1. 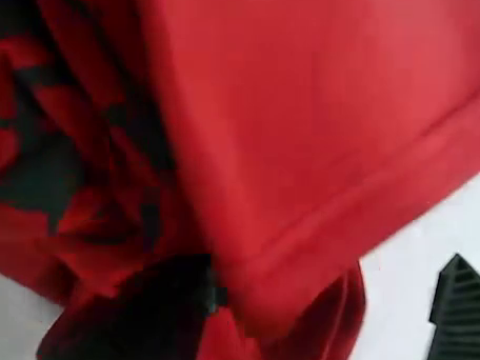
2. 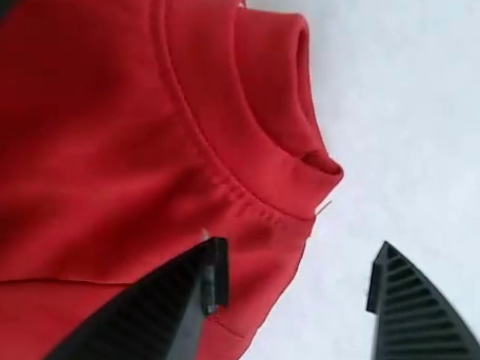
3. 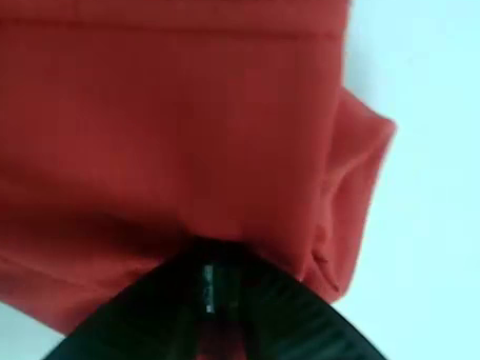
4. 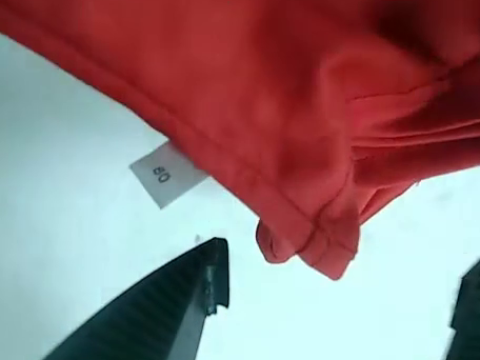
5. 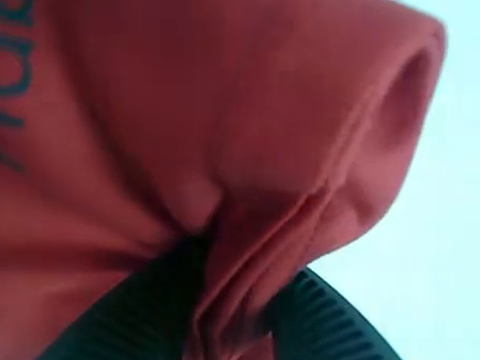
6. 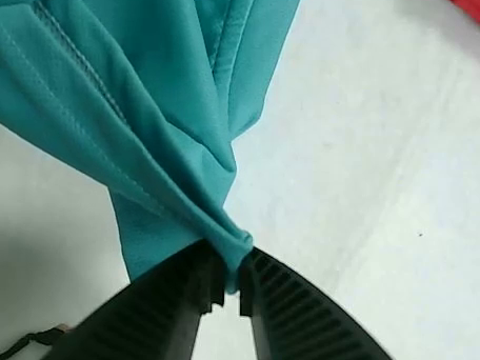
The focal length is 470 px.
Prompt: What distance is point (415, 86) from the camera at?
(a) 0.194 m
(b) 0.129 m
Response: (a)

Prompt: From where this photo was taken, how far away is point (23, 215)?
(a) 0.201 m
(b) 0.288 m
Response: (a)

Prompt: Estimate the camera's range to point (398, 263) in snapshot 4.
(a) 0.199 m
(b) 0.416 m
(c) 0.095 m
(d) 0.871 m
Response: (a)

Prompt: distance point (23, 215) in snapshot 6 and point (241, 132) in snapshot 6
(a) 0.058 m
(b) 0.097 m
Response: (b)

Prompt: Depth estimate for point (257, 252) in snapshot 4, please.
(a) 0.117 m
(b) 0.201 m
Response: (b)

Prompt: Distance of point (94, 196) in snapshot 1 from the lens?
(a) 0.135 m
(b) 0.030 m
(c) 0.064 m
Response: (a)

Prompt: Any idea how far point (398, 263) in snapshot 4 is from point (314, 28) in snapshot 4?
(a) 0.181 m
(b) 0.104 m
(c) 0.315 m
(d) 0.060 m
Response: (b)

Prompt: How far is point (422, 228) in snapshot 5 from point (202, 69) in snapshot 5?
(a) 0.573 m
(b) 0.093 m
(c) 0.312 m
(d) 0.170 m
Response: (b)

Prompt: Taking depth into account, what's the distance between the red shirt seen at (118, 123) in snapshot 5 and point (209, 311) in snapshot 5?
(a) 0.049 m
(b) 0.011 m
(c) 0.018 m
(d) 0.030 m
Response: (a)

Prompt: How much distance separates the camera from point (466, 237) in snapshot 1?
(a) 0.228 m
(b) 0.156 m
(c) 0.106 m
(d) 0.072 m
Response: (b)

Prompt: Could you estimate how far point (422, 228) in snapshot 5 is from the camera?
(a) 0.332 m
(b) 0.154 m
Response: (b)

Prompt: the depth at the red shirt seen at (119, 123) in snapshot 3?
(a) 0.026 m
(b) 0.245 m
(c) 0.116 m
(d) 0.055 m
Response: (c)

